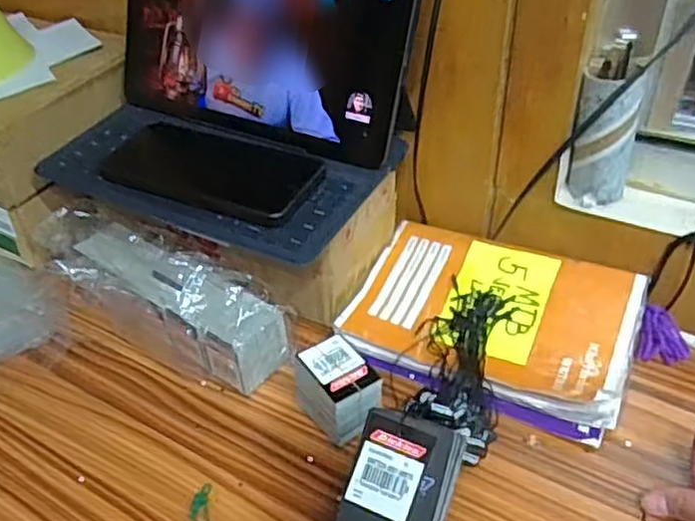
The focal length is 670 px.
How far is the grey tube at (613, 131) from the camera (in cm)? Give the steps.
Edges: (617, 80), (595, 206)
Real size ≈ 9.6 cm
Apparent size = √((617 − 595)² + (206 − 80)²) = 128 px
Depth = focal length × real size ÷ apparent size = 670 × 9.6 ÷ 128 = 50.2 cm
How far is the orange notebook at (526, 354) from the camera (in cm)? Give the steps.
Edges: (335, 320), (626, 386)
Real size ≈ 23.2 cm
Apparent size = √((626 − 335)² + (386 − 320)²) = 298 px
Depth = focal length × real size ÷ apparent size = 670 × 23.2 ÷ 298 = 52.2 cm
